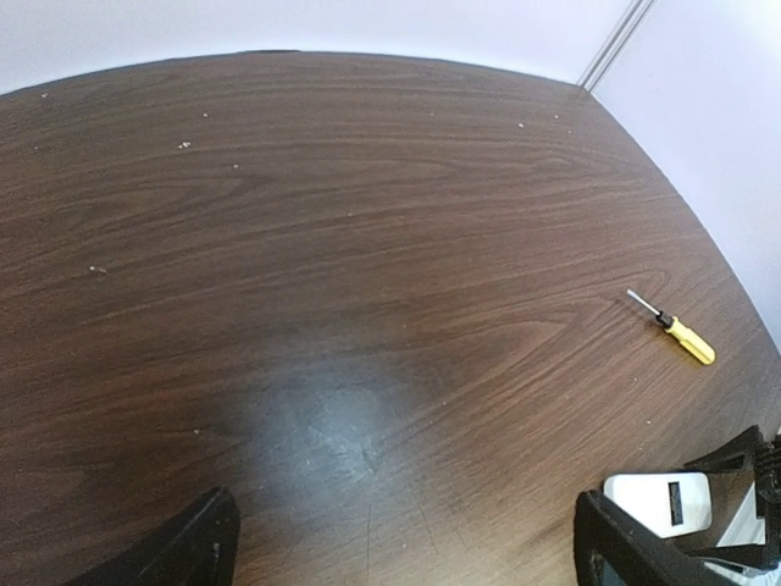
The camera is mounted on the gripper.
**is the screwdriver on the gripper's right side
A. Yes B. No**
A. Yes

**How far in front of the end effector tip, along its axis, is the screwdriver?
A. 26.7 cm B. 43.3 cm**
A. 26.7 cm

